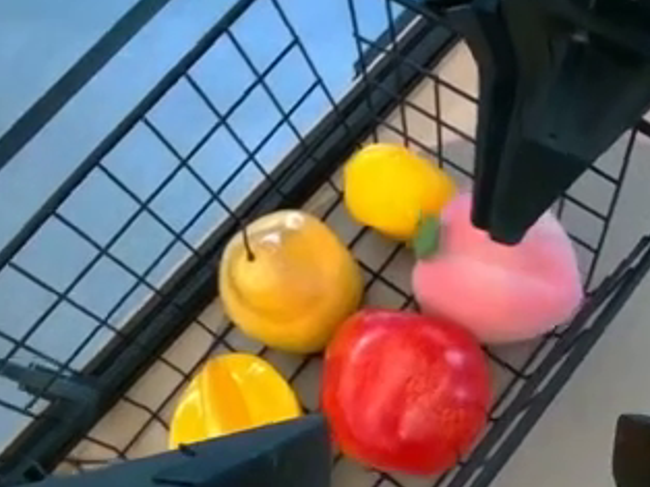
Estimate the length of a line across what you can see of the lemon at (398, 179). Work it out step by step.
Real size: about 4.7 cm
Edges: (374, 229), (413, 151)
Size in pixels = sqrt((413 - 374)^2 + (229 - 151)^2) = 87 px
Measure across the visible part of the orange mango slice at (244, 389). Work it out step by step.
Real size: about 6.0 cm
Edges: (174, 407), (284, 379)
Size in pixels = sqrt((284 - 174)^2 + (407 - 379)^2) = 114 px
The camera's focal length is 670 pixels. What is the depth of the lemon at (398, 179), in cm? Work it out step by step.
Distance from the camera = focal length * real size / size in pixels = 670 * 4.7 / 87 = 36.2 cm
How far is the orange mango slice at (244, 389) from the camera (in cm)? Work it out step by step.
Distance from the camera = focal length * real size / size in pixels = 670 * 6.0 / 114 = 35.3 cm
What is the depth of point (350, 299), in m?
0.356
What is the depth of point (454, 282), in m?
0.318
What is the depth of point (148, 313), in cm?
39.7
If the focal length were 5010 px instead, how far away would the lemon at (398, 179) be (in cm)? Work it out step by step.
Distance from the camera = focal length * real size / size in pixels = 5010 * 4.7 / 87 = 270.7 cm
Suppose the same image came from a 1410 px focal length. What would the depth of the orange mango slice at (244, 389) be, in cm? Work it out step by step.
Distance from the camera = focal length * real size / size in pixels = 1410 * 6.0 / 114 = 74.2 cm
